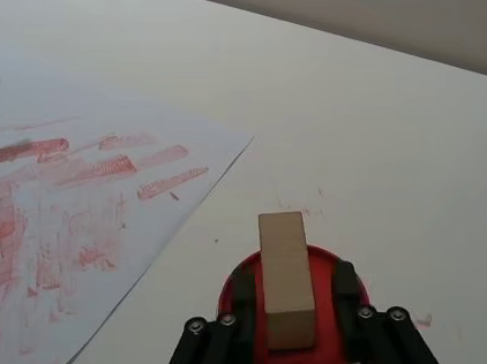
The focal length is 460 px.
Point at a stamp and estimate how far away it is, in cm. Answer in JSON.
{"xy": [286, 278], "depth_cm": 15.5}
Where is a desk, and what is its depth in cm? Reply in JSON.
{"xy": [469, 187], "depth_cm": 25.5}
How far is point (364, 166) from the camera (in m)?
0.265
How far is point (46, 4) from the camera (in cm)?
39.6
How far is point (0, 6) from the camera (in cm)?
39.1
